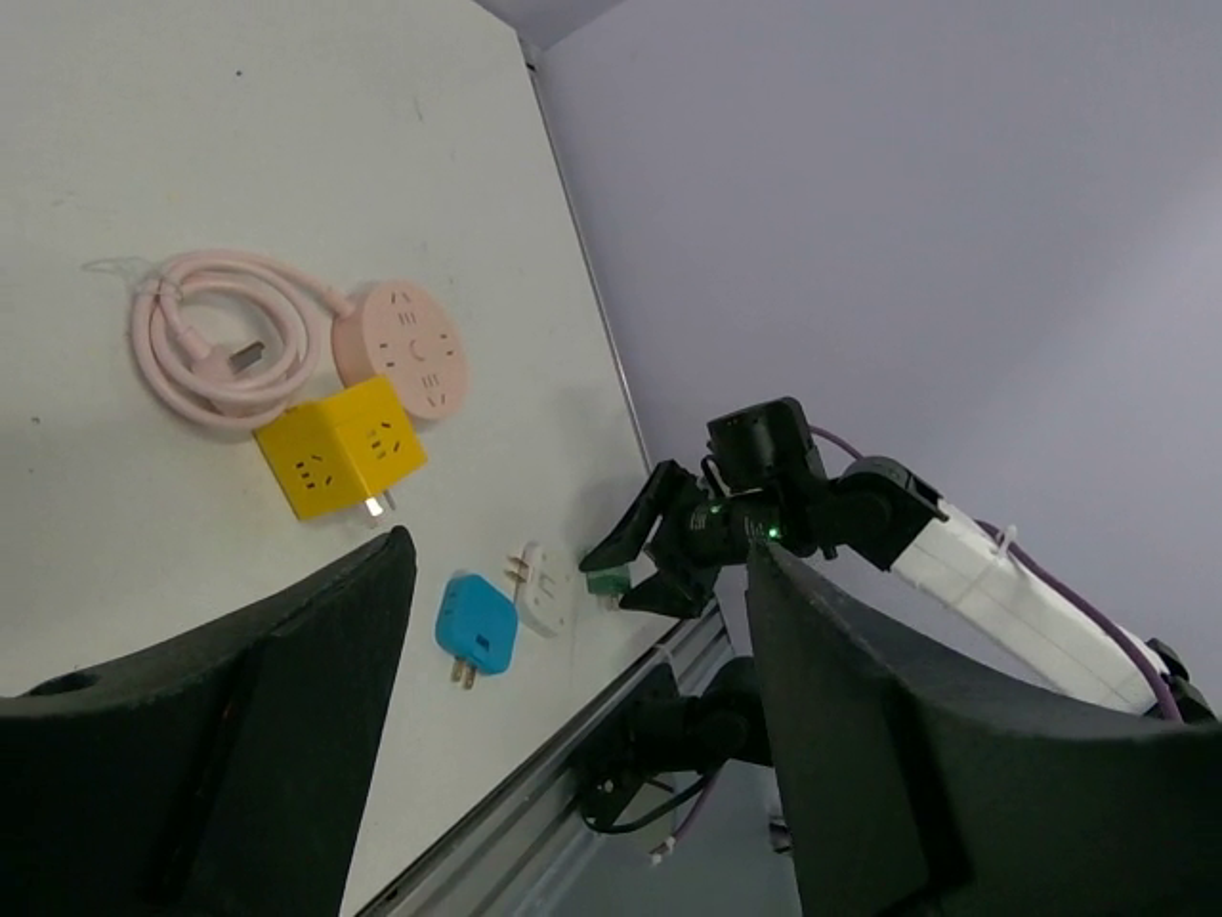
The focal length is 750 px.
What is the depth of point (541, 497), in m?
0.652
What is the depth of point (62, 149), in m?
0.358
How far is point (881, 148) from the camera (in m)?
0.774
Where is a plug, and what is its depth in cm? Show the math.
Location: (478, 619)
Endpoints: (476, 575), (476, 675)
Size in pixels = 675 - 575 = 100 px
True size ≈ 6.8 cm
Distance from the camera = focal length × true size / size in pixels = 750 × 6.8 / 100 = 51.0 cm
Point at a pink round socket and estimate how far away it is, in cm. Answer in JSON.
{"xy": [401, 335], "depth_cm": 49.9}
